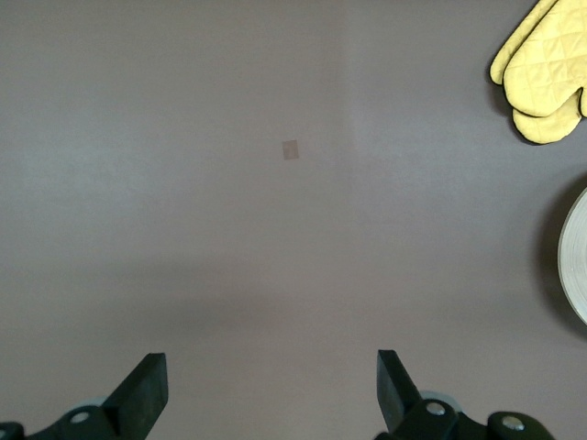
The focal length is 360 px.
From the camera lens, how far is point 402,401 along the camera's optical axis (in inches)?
4.50

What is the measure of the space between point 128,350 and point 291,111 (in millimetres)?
482

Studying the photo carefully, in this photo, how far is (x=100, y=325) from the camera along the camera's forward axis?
0.597 meters

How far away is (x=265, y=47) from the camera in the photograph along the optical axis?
1.841 feet

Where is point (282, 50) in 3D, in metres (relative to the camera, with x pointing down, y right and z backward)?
(-0.274, -0.021, -0.560)

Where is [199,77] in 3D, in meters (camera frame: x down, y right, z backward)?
(-0.235, -0.155, -0.567)

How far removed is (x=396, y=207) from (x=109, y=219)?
1.544 ft

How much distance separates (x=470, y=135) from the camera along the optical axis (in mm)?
558

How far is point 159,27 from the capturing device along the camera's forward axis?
0.565 meters

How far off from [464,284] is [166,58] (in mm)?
604

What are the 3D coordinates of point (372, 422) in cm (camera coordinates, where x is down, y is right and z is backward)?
(33.2, 12.8, -59.0)

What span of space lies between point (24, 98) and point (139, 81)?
196 mm

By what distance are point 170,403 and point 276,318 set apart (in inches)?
9.33

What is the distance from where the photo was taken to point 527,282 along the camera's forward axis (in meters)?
0.568

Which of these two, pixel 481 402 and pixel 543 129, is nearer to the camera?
pixel 543 129

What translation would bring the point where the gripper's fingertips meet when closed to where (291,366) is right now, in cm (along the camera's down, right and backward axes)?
(17.4, 0.2, -42.5)

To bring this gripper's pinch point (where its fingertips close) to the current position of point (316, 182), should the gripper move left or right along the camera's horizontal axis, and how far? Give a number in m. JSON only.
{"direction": "right", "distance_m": 0.043}

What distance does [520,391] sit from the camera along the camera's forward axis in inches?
22.78

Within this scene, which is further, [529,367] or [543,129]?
[529,367]

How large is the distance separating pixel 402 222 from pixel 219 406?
1.421ft

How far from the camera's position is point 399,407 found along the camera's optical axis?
0.382 feet

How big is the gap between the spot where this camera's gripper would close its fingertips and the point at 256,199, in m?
0.426

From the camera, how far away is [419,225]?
569 mm

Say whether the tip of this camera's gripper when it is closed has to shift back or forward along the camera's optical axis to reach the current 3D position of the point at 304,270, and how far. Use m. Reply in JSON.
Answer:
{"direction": "forward", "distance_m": 0.415}
